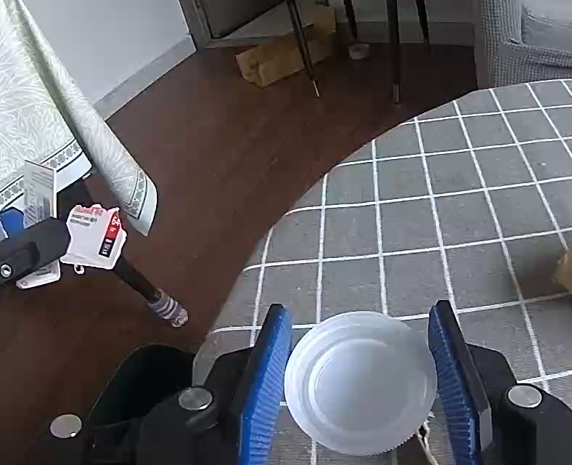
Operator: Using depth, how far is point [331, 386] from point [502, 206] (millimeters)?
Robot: Around 167mm.
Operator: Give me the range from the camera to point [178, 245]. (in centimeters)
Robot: It's about 111.8cm away.
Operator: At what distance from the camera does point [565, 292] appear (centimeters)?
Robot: It's roughly 17.8cm from the lens.
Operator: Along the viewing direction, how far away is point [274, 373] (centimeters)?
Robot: Approximately 10.0cm.
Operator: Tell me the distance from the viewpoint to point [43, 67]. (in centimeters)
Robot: The depth is 51.5cm.
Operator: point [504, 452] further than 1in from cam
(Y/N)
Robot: Y
